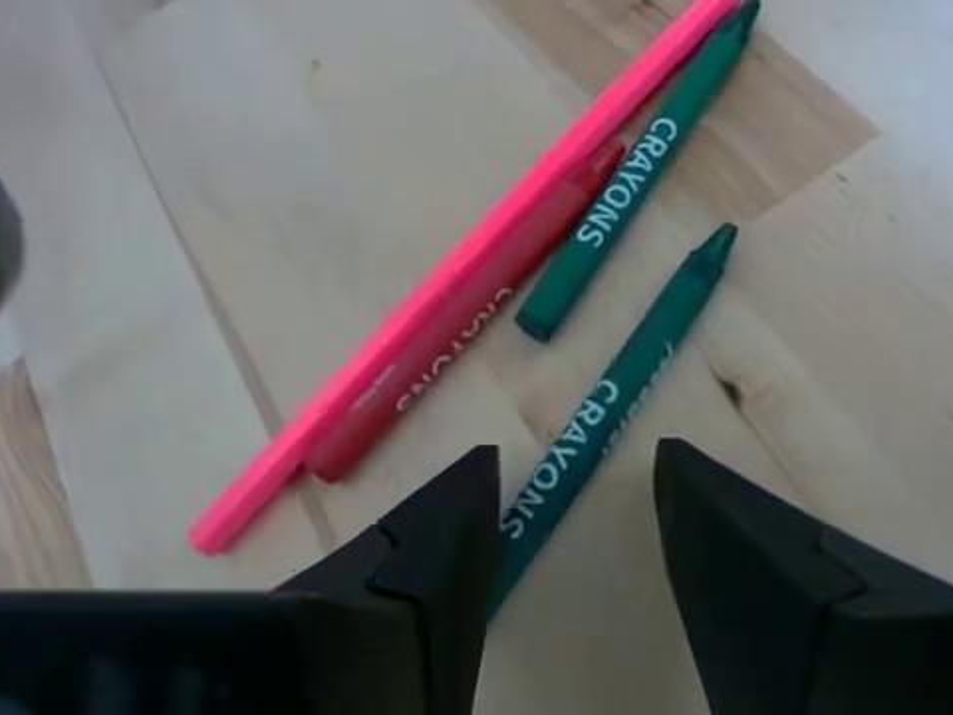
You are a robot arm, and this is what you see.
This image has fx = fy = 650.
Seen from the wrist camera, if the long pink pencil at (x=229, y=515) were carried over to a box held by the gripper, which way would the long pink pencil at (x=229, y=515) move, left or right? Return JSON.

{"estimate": "right"}

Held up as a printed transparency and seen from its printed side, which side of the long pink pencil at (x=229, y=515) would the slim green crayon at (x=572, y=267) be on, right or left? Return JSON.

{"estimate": "right"}

